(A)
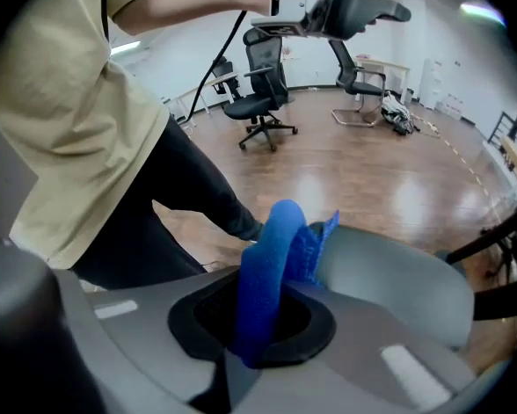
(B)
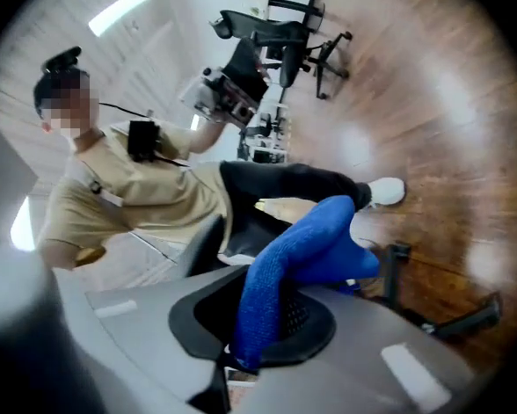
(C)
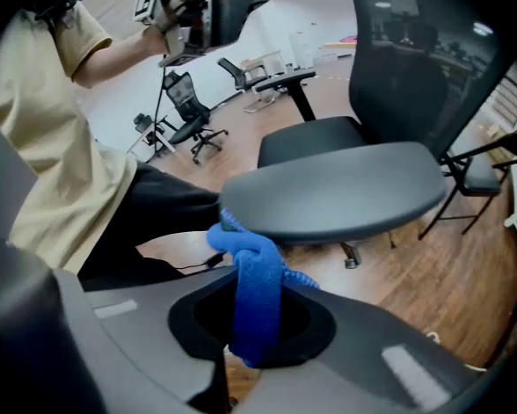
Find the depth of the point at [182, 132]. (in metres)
1.30 meters.
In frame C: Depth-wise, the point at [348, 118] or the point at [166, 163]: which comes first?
The point at [348, 118].
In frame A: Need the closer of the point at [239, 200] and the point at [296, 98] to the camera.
The point at [239, 200].
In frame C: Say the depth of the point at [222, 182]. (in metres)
1.24 meters.
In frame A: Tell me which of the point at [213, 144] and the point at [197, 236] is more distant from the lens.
The point at [213, 144].
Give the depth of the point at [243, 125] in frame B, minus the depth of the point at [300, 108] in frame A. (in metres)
-1.44 meters.
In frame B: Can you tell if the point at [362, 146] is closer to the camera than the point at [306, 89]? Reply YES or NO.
YES.
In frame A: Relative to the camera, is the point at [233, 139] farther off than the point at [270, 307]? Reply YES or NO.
YES.
